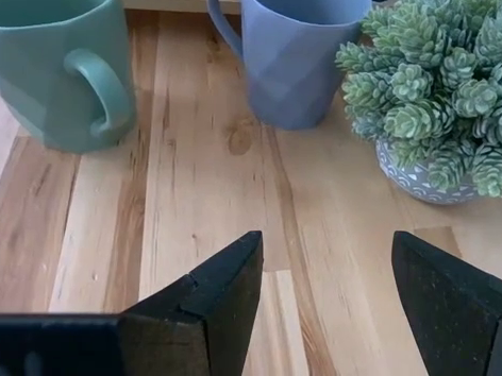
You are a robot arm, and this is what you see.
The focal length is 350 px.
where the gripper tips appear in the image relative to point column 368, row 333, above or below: Above
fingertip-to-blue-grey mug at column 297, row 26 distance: 152 millimetres
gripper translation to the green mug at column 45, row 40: Left by 137 millimetres, up by 66 millimetres and forward by 86 millimetres
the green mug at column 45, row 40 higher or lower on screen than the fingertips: Higher
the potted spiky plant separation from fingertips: 114 millimetres
